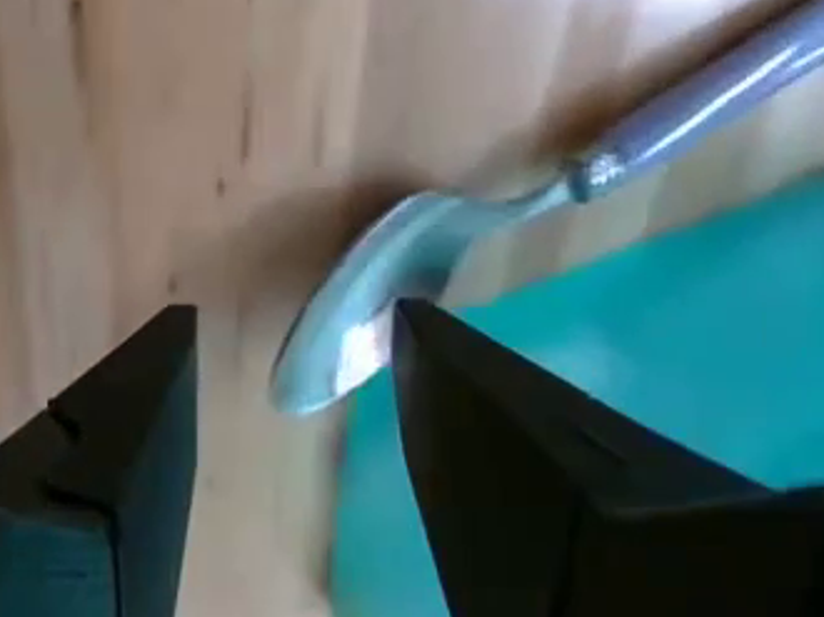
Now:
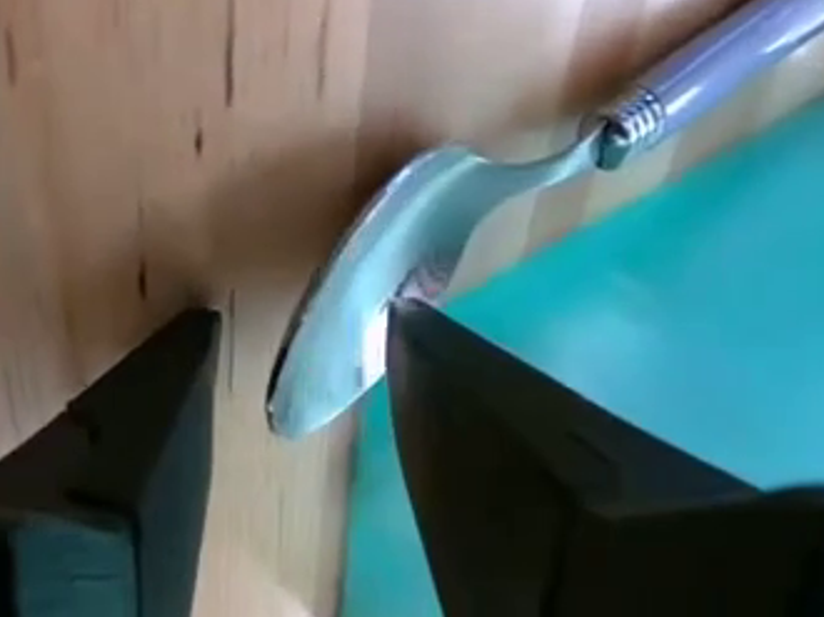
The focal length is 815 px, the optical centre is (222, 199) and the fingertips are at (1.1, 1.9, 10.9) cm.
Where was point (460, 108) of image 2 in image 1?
[442, 159]
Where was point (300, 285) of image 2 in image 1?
[300, 296]
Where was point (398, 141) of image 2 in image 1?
[386, 186]
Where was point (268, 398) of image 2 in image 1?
[270, 382]
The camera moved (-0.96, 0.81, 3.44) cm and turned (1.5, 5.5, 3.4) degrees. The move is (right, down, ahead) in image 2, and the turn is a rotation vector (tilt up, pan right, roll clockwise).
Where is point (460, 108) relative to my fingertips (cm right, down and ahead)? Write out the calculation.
Match in image 1: (442, 159)
Lens distortion: small
Corrected for the turn = (442, 159) rotated by (-1.5, -5.5, -3.4) degrees = (358, 171)
Parallax in x = 358 - 460 = -102 px
Pixels from centre = 358 - 222 = 136 px
Depth = (focal length · move right - pixels from centre · move ahead) / parallax = (815 · (-0.96) - 136 · 3.44) / (-102) = (-782.4 - 467.84) / (-102) = -1250.24 / (-102) = 12.3 cm
Right of the camera = (x - centre x) · depth / focal length = (460 - 222) · 12.3 / 815 = 3.6 cm
Down from the camera = (y - centre y) · depth / focal length = (108 - 199) · 12.3 / 815 = -1.4 cm
Offset = (right, down, depth) - fingertips = (3.6, -1.4, 12.3) - (1.1, 1.9, 10.9) = (2.5, -3.3, 1.4) cm
Between the fingers? no
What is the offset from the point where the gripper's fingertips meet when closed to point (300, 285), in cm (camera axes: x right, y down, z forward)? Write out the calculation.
Match in image 1: (300, 296)
Lens distortion: small
Corrected for the turn = (300, 296) rotated by (-1.5, -5.5, -3.4) degrees = (228, 315)
Parallax in x = 228 - 300 = -72 px
Pixels from centre = 228 - 222 = 6 px
Depth = (focal length · move right - pixels from centre · move ahead) / parallax = (815 · (-0.96) - 6 · 3.44) / (-72) = (-782.4 - 20.64) / (-72) = -803.04 / (-72) = 11.2 cm
Right of the camera = (x - centre x) · depth / focal length = (300 - 222) · 11.2 / 815 = 1.1 cm
Down from the camera = (y - centre y) · depth / focal length = (285 - 199) · 11.2 / 815 = 1.2 cm
Offset = (right, down, depth) - fingertips = (1.1, 1.2, 11.2) - (1.1, 1.9, 10.9) = (0.0, -0.7, 0.3) cm
Between the fingers? maybe
